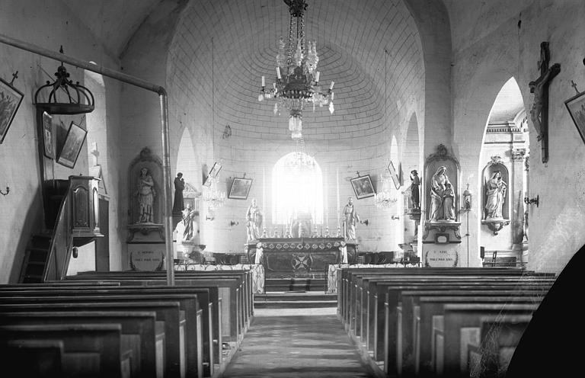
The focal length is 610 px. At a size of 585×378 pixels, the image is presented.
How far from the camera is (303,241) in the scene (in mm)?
14766

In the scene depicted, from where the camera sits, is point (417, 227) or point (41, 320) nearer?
point (41, 320)

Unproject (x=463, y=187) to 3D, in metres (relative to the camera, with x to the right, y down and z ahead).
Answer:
(3.61, -0.04, 12.80)

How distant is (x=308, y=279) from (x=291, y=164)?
6.00 meters

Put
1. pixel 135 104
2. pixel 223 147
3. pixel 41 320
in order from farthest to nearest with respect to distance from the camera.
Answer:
pixel 223 147
pixel 135 104
pixel 41 320

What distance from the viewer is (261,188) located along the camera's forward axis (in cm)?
1967

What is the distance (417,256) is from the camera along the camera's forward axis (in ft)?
46.0

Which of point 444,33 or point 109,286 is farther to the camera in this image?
point 444,33

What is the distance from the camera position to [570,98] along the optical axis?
707 cm

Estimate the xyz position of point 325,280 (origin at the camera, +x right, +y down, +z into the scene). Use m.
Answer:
(0.68, 1.88, 12.42)

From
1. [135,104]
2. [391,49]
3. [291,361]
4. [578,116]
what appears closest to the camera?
[291,361]

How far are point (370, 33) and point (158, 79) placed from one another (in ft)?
19.3

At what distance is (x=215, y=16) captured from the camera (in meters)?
14.6

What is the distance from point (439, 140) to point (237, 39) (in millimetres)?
6553

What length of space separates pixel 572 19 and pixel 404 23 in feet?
20.9

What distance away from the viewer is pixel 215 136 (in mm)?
18031

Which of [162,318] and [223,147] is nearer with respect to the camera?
[162,318]

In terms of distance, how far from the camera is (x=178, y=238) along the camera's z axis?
52.6 feet

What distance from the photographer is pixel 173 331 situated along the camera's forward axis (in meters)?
3.57

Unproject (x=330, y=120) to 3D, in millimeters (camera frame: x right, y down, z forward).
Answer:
(1257, -2253, 19781)

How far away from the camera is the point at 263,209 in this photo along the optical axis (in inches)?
773

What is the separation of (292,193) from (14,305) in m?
16.5

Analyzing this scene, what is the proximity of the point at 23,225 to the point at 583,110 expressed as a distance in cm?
677
